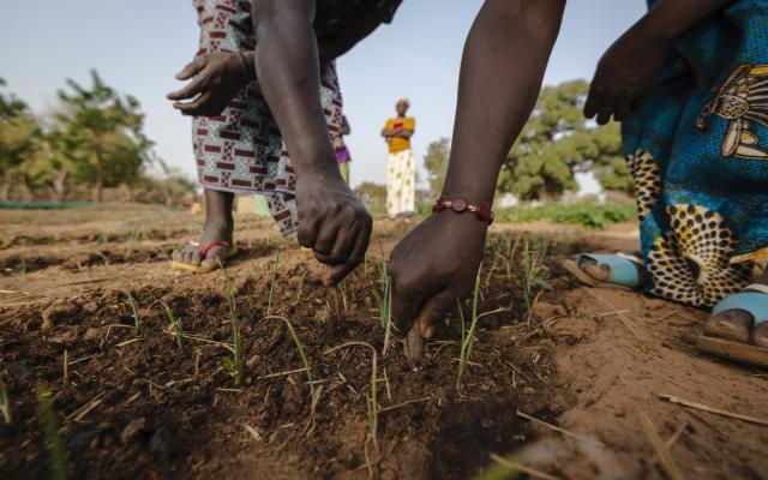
Question: I'd like the distance from the camera to the flip flop at column 613, row 264. Give it in cm.
Answer: Around 88.9 cm

Question: How long is the red beaded bracelet at column 463, row 208 physically, in cm?
Answer: Around 7.1 cm

Question: Tell me the distance between the camera and the red beaded bracelet at column 463, row 208. Give it in cm.
Answer: Around 52.4 cm

